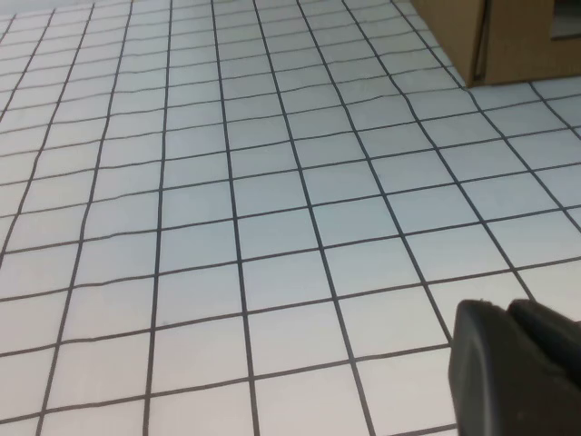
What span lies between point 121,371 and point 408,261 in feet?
0.51

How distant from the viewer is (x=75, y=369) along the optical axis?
0.26 metres

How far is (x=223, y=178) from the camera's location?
365mm

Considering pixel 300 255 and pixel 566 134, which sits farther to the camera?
pixel 566 134

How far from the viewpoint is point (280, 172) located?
0.37 m

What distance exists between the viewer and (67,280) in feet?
1.00

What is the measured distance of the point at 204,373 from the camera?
253mm

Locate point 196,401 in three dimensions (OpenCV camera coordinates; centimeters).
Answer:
(-3.9, 7.8, 24.3)

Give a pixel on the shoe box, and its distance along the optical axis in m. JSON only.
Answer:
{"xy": [490, 37], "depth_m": 0.401}

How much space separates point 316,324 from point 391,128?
7.20 inches

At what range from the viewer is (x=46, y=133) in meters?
0.42

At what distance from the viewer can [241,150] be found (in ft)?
1.27

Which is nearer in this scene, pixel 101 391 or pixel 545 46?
pixel 101 391

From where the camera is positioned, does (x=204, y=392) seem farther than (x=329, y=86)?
No

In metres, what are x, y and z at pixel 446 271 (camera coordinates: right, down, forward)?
(0.085, 0.024, 0.289)

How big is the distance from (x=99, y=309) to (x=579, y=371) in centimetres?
24.8

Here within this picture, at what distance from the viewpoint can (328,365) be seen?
0.25 m

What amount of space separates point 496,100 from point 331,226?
0.18 m
